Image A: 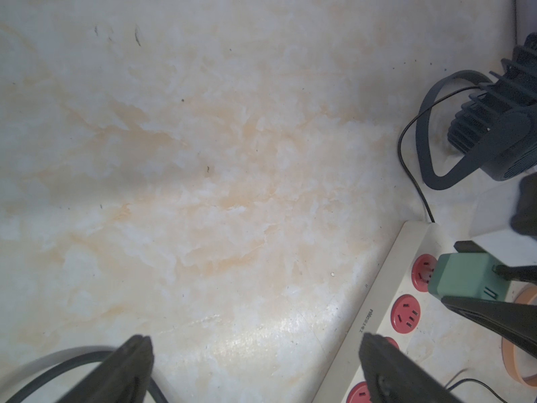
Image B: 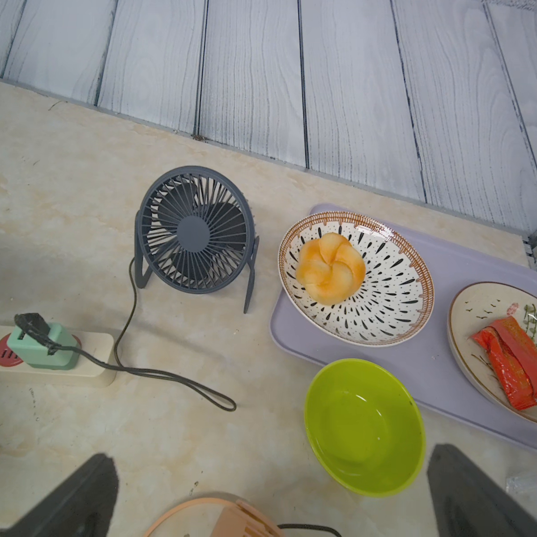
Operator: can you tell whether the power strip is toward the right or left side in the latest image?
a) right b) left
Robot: b
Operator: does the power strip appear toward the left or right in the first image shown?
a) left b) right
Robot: b
